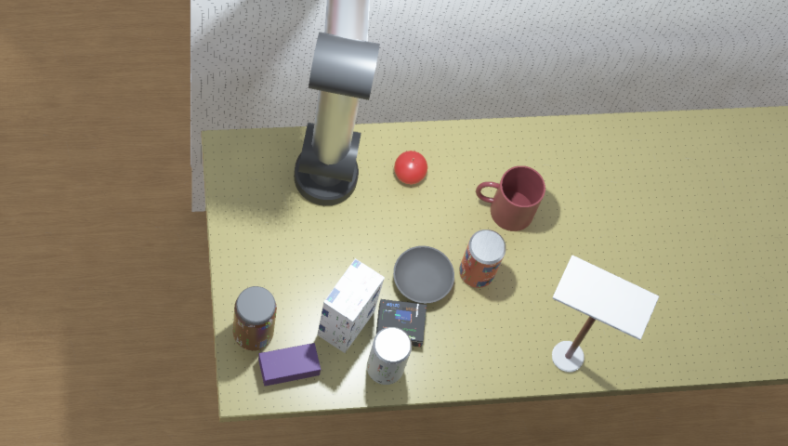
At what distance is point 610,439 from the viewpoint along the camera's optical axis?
3.655 meters

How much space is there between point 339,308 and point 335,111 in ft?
1.104

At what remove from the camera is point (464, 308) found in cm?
293.6

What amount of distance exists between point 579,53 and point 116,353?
1.212 m

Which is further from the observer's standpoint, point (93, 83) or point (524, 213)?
point (93, 83)

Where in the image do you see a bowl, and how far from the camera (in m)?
[424,274], 2.948 m

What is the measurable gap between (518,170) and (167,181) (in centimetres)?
111.7

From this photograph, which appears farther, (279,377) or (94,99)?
(94,99)

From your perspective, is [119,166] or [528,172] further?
[119,166]

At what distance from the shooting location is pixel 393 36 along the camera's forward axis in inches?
122.25

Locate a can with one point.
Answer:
[388,355]

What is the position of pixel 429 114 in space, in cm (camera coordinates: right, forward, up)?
(7.5, 342.6, 22.6)

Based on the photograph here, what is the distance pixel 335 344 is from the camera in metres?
2.866

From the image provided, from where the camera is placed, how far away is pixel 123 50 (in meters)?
3.905

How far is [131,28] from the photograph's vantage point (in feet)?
12.896

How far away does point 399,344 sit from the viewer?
2.765 m

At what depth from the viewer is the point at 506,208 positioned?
293.3cm

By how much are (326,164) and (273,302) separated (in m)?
0.278

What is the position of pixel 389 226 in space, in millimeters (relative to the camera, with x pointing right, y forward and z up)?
(-8, 2983, -6)
